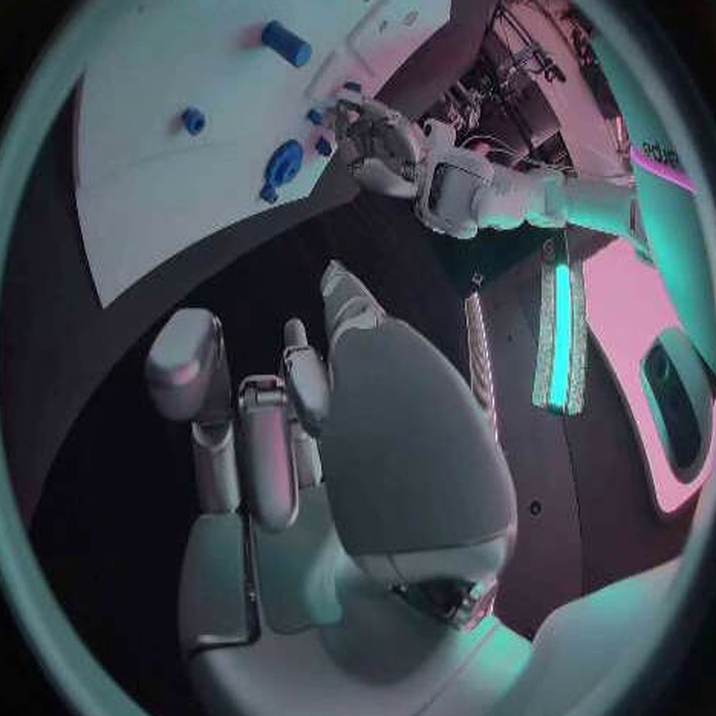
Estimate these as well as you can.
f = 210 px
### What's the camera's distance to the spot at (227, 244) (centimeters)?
27.4 cm

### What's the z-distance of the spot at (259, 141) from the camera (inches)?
6.2 in

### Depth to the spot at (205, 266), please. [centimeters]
25.7 cm

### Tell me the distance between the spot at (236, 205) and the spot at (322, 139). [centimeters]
15.4 cm

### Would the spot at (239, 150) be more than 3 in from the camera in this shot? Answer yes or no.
yes

